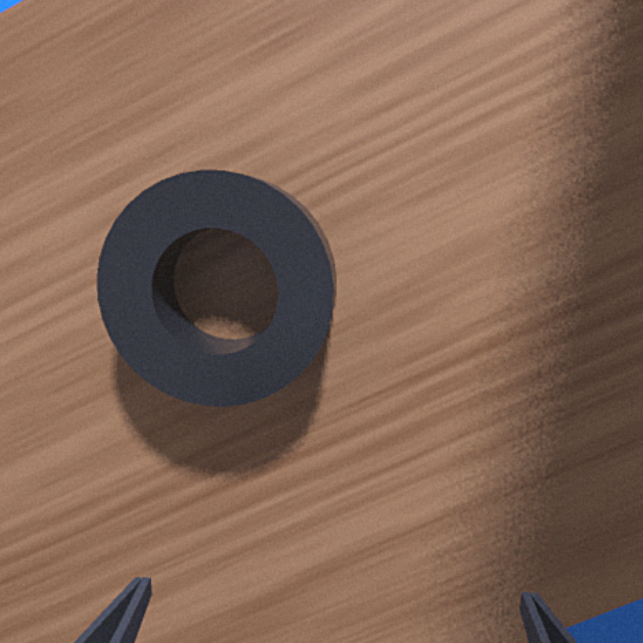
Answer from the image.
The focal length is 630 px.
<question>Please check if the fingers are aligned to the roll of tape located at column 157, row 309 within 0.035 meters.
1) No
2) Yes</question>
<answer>1</answer>
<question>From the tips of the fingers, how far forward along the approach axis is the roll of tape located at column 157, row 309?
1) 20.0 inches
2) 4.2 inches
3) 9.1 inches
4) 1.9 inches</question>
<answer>4</answer>
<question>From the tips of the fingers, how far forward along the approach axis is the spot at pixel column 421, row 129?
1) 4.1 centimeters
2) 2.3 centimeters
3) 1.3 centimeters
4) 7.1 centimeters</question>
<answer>4</answer>
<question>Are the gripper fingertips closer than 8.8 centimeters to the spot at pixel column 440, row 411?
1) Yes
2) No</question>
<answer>1</answer>
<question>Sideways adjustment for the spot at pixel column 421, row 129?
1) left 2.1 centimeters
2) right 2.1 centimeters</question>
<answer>2</answer>
